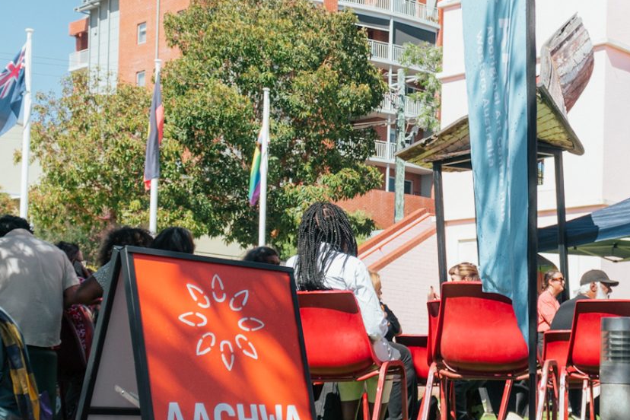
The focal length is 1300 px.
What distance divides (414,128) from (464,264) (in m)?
41.1

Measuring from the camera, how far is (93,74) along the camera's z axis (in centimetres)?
4221

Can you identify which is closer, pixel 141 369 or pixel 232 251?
pixel 141 369

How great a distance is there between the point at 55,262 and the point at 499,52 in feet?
11.3

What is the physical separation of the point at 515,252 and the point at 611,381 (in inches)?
28.2

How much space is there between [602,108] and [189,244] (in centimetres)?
1900

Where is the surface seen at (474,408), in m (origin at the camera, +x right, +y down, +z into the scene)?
(1.32, 1.64, 10.69)

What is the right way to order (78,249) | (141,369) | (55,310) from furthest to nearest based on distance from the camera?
(78,249)
(55,310)
(141,369)

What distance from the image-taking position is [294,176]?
127 ft

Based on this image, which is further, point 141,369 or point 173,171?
point 173,171

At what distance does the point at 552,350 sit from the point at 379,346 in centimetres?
143

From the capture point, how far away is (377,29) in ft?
205

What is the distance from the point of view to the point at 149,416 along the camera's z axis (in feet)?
14.9

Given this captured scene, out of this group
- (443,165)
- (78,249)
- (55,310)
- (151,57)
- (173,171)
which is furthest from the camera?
(151,57)

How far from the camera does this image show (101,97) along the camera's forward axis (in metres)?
38.0

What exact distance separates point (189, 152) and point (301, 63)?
14.4ft

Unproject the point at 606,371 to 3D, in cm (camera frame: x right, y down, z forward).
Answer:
(117, 65, 514)

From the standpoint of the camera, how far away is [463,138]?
41.1 ft

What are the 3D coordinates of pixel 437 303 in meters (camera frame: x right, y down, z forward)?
(0.63, 0.48, 6.68)

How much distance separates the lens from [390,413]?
26.2 ft

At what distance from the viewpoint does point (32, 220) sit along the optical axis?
3808cm

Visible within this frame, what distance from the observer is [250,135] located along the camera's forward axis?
36955 mm
